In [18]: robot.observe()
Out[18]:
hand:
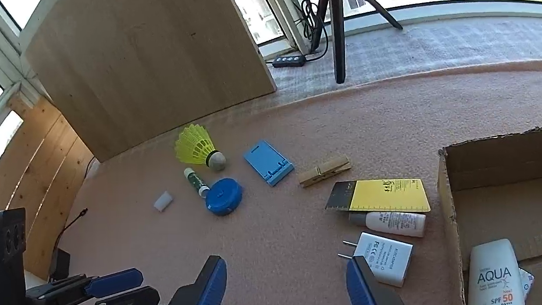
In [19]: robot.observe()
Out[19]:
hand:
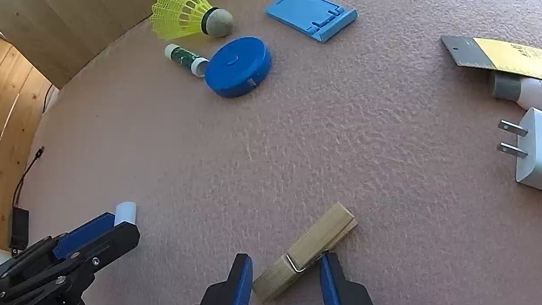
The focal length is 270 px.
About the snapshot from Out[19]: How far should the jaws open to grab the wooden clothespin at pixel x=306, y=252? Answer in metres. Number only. 0.013
